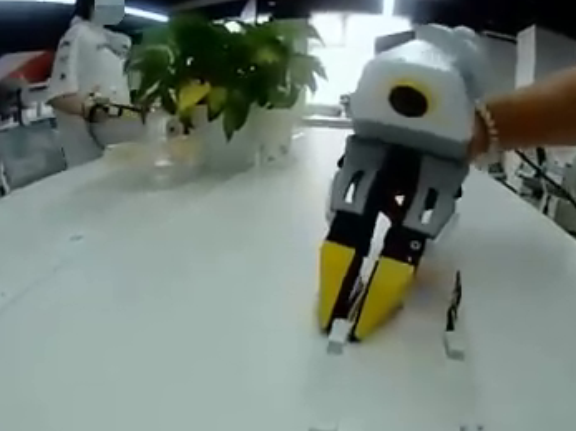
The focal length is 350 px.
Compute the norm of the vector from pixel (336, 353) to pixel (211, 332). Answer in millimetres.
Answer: 71 millimetres or so.
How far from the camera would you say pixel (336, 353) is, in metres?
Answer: About 0.168 metres from the camera.
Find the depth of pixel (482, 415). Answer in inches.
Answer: I'd estimate 4.7 inches.
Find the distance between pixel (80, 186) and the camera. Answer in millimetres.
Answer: It's 651 millimetres away.
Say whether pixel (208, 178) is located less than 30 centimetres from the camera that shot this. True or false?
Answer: false
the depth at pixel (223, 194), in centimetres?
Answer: The camera is 47.7 centimetres from pixel (223, 194).
